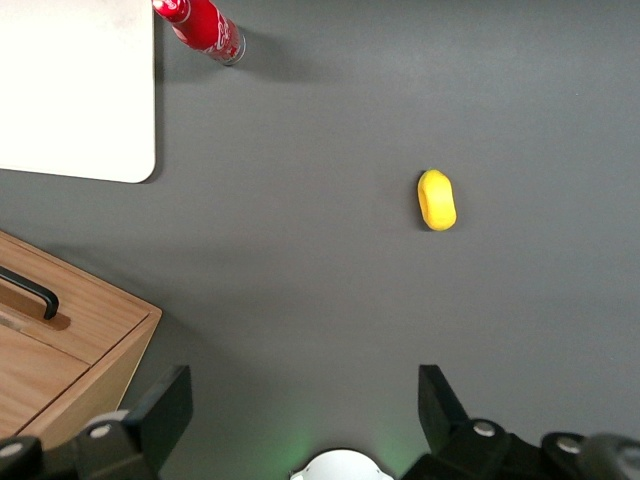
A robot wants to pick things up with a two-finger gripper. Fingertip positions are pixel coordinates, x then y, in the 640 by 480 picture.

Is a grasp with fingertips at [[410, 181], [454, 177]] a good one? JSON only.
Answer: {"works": true}

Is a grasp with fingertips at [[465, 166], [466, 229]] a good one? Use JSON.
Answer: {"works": false, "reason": "misses"}

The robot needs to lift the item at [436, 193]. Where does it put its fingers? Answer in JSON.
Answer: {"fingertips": [[412, 203], [455, 195]]}

